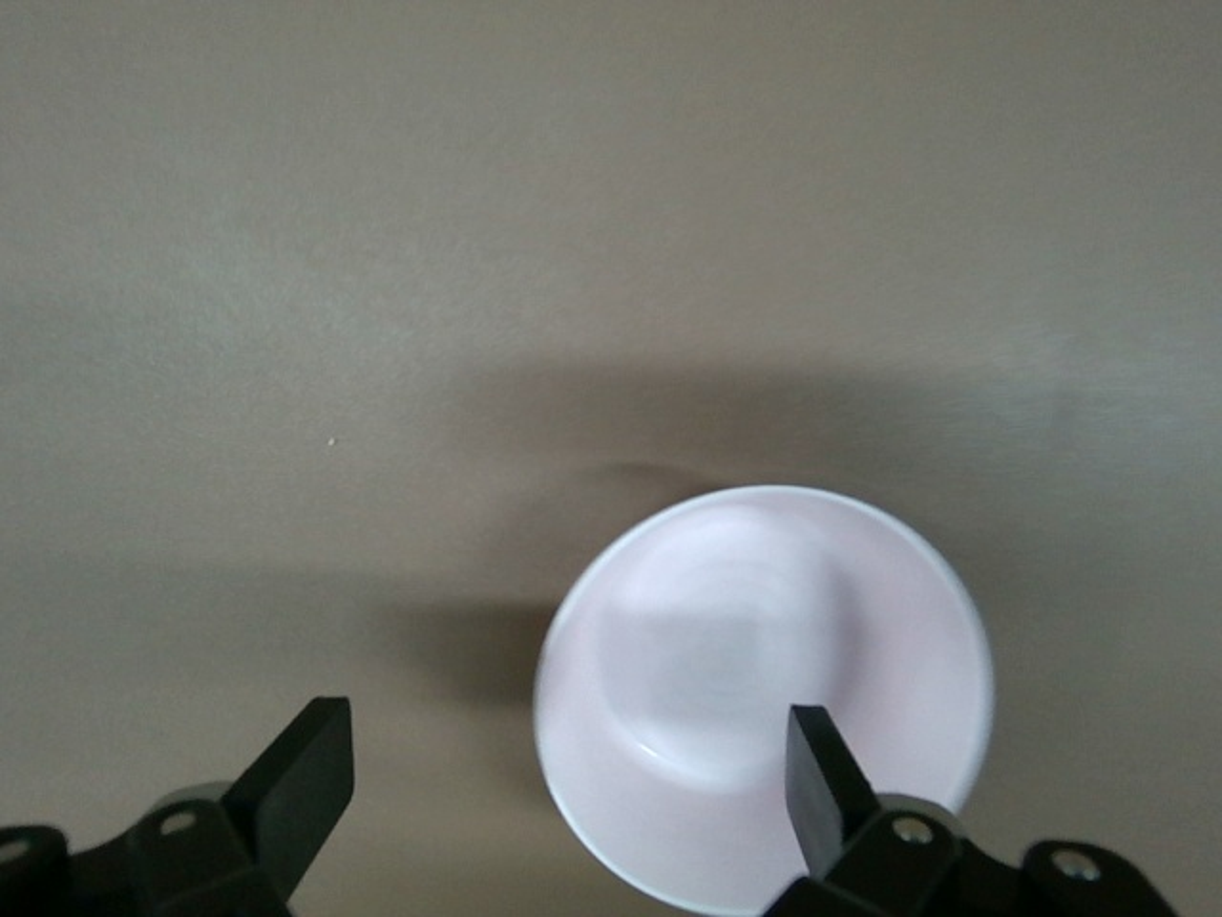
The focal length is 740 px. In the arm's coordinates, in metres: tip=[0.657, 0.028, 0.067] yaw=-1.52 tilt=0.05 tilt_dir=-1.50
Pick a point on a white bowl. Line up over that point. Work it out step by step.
White bowl: at (749, 602)
Spot straight below the gripper: (572, 671)
Error right in the picture ≈ 0.055 m
Error up in the picture ≈ 0.014 m
Picture right, in the arm's axes = (cos(yaw), sin(yaw)) = (cos(-1.52), sin(-1.52)) = (0.051, -0.999)
Picture up, in the arm's axes = (-sin(yaw), cos(yaw)) = (0.999, 0.051)
Move = error right · picture right + error up · picture up = 0.055 · (0.051, -0.999) + 0.014 · (0.999, 0.051) = (0.017, -0.054) m
Goal = tip + move = (0.657, 0.028) + (0.017, -0.054) = (0.674, -0.026) m
Length of the move = √(0.017² + (-0.054)²) = 0.057 m
Lined up to begin with (within 0.02 m)? 0.057 ≥ 0.02, so no
